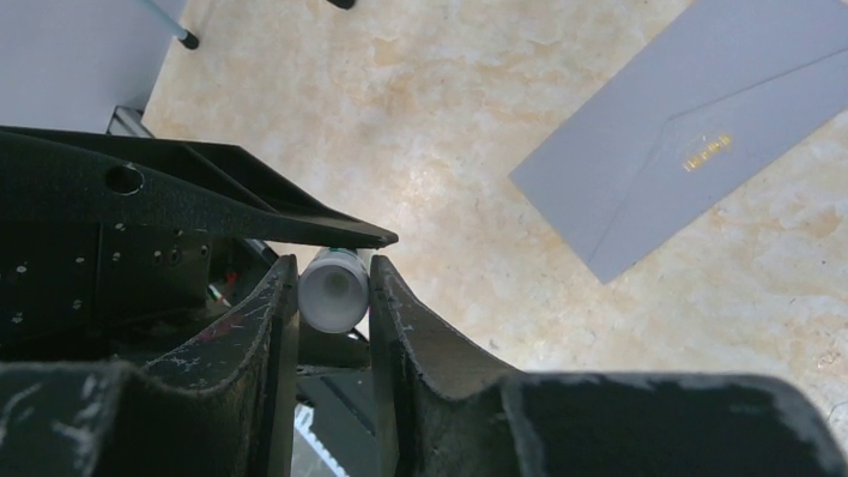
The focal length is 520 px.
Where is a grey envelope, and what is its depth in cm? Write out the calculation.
Location: (744, 76)
Opposite edges: (643, 49), (753, 174)
Apparent size = √((753 - 643)² + (174 - 49)²) = 167 px
Physical size ≈ 11.1 cm
Distance = focal length · physical size / apparent size = 520 · 11.1 / 167 = 34.6 cm
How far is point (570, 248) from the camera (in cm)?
39.7
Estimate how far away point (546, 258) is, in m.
0.408
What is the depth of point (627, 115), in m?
0.378
